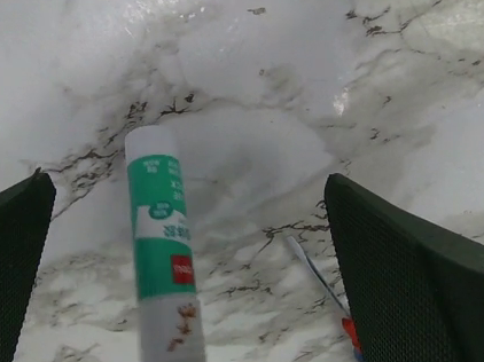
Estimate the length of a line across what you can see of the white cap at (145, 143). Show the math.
Physical size ≈ 1.9 cm
Opposite edges: (125, 146), (175, 139)
Apparent size = √((175 - 125)² + (146 - 139)²) = 50 px
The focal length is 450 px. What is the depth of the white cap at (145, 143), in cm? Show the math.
Depth = focal length · physical size / apparent size = 450 · 1.9 / 50 = 17.1 cm
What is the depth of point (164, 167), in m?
0.158
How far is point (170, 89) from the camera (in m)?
0.172
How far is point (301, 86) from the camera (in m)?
0.169
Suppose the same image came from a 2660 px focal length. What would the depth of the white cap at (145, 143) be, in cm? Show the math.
Depth = focal length · physical size / apparent size = 2660 · 1.9 / 50 = 101.1 cm
